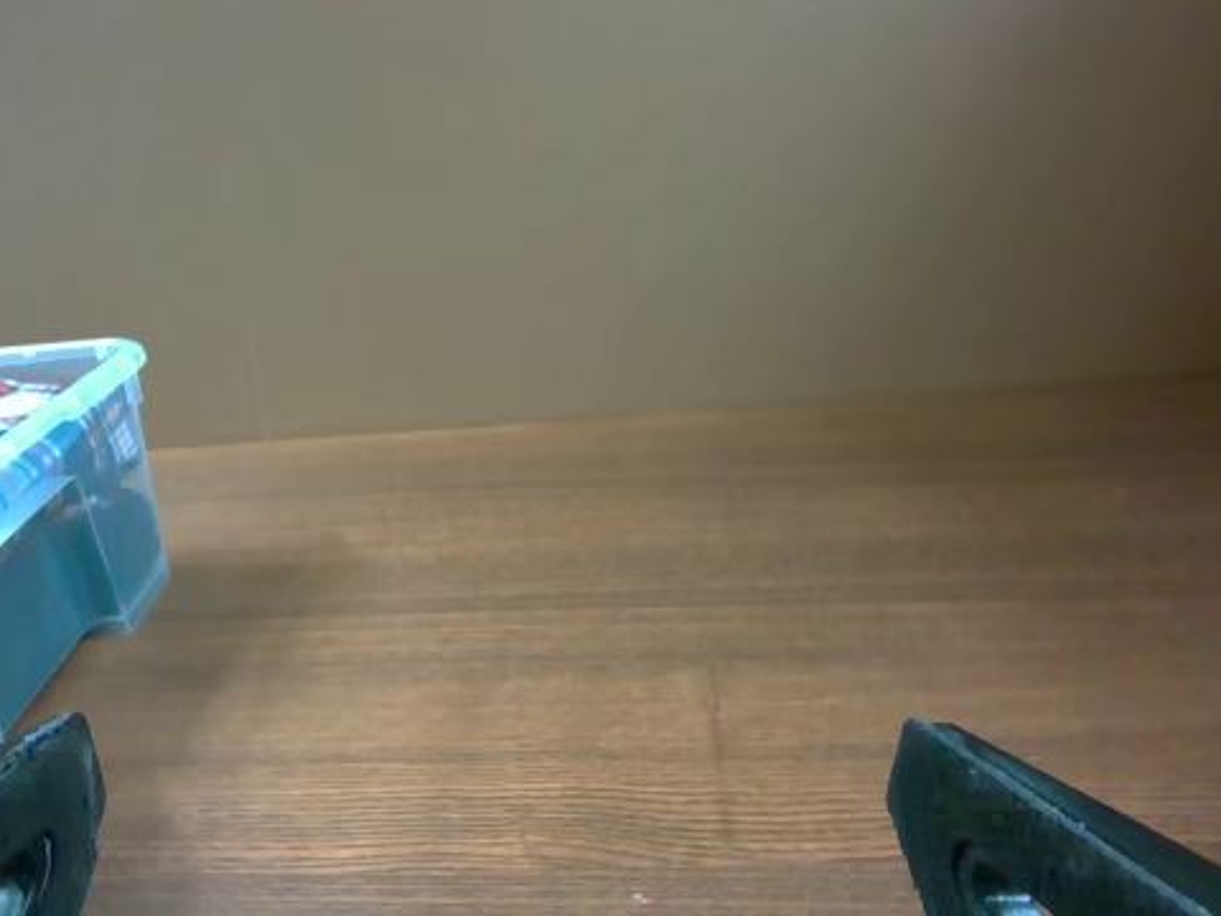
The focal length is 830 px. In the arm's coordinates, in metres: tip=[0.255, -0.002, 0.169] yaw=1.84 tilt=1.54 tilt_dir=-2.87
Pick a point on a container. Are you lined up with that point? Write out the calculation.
Container: pixel (19, 520)
Going straight down, the gripper lands: below the image
Gap right in the image ≈ -0.220 m
Gap up in the image ≈ 0.231 m
Image right, in the arm's axes = (cos(yaw), sin(yaw)) = (cos(1.84), sin(1.84)) = (-0.266, 0.964)
Image up, in the arm's axes = (-sin(yaw), cos(yaw)) = (-0.964, -0.266)
Move = gap right × image right + gap up × image up = -0.220 × (-0.266, 0.964) + 0.231 × (-0.964, -0.266) = (-0.164, -0.274) m
Target = tip + move = (0.255, -0.002) + (-0.164, -0.274) = (0.091, -0.276) m
Length of the move = √((-0.164)² + (-0.274)²) = 0.319 m
Lined up (within 0.02 m)? 0.319 ≥ 0.02, so no
